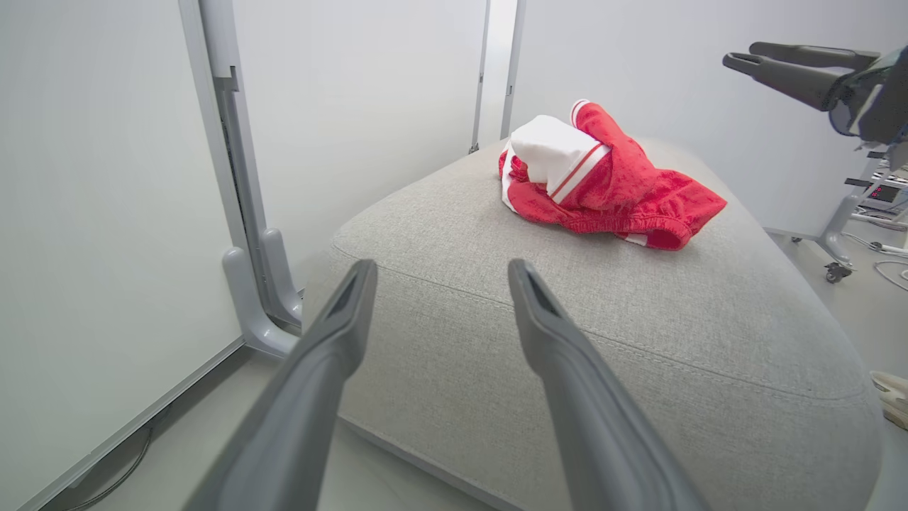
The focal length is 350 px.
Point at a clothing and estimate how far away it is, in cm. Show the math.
Location: (610, 192)
Endpoints: (572, 231), (638, 143)
Apparent size = √((638 − 572)² + (231 − 143)²) = 110 px
True size ≈ 10.1 cm
Distance from the camera = focal length × true size ÷ apparent size = 350 × 10.1 ÷ 110 = 32.1 cm
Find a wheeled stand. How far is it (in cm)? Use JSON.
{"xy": [837, 241], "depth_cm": 112.9}
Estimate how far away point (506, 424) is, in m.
0.307
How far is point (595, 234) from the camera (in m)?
0.359
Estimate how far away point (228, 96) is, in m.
0.481
